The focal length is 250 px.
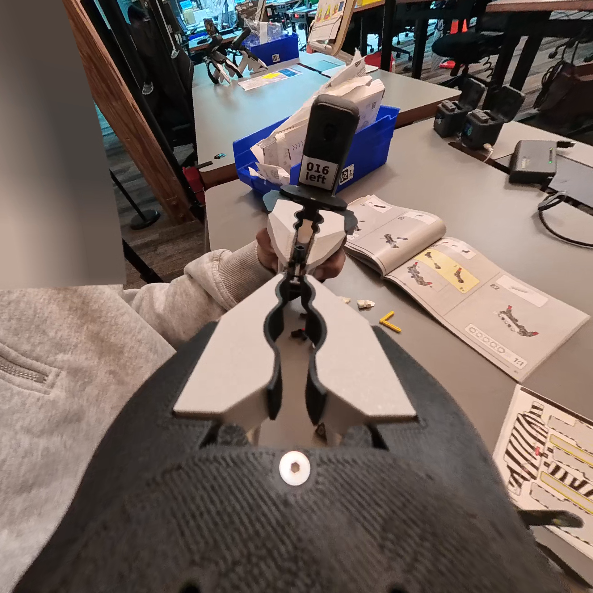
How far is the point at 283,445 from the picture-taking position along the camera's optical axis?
256 mm

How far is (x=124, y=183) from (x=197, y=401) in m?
3.39

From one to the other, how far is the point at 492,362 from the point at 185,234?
1930 mm

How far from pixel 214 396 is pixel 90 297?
24.0 cm

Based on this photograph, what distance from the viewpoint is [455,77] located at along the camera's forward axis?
2.32m

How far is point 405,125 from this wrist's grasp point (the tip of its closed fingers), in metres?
0.78

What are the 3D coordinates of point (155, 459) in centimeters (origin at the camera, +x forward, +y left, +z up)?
(5.4, 3.1, -3.6)

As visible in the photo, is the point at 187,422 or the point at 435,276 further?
the point at 435,276

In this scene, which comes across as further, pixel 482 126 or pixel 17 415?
pixel 482 126

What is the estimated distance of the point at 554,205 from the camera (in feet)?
1.24

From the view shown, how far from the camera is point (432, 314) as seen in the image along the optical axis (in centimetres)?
31.2

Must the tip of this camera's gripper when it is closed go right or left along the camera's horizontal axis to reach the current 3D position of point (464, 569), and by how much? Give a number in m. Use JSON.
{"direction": "right", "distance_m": 0.026}

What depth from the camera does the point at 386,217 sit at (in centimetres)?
42.8

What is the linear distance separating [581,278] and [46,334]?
57.2 centimetres

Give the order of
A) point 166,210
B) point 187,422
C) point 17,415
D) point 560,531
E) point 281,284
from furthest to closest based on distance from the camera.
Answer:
point 166,210, point 560,531, point 17,415, point 281,284, point 187,422

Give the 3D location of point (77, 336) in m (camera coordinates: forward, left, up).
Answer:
(0.216, 0.190, -0.034)

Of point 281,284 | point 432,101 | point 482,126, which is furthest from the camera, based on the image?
point 432,101

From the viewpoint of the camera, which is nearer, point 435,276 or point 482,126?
point 435,276

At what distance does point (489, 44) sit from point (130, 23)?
8.593 feet

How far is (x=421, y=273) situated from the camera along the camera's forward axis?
342 millimetres

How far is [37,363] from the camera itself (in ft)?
0.60

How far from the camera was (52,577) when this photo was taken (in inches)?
1.56

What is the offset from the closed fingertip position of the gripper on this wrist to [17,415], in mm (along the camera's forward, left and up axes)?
(5, 177, -90)

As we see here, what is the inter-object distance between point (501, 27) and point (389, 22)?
110.3cm

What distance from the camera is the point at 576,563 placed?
177 millimetres

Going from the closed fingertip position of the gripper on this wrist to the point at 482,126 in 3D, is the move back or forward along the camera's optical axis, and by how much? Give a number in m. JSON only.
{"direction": "forward", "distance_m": 0.351}

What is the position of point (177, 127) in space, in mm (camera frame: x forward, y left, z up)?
(1936, 926, 1313)
